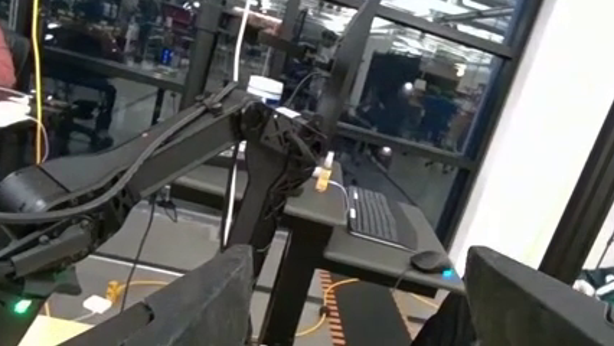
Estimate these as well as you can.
Operator: Which is closest to the camera between the spot at (108, 38) and the spot at (424, 209)?
Robot: The nearer to the camera, of the spot at (108, 38) and the spot at (424, 209), is the spot at (108, 38).
Operator: Which is closest to the camera between the spot at (444, 7) and the spot at (290, 306)?
Robot: The nearer to the camera, of the spot at (444, 7) and the spot at (290, 306), is the spot at (290, 306).
Operator: Q: distance between the spot at (508, 0) and the spot at (545, 7)?
Robot: The 3D distance between the spot at (508, 0) and the spot at (545, 7) comes to 25 centimeters.
Operator: what depth is the spot at (45, 46) at
Robot: The spot at (45, 46) sits 307 centimeters from the camera.
Operator: At what distance from the camera does the spot at (508, 0) appear?
Robot: The camera is separated from the spot at (508, 0) by 323 centimeters.
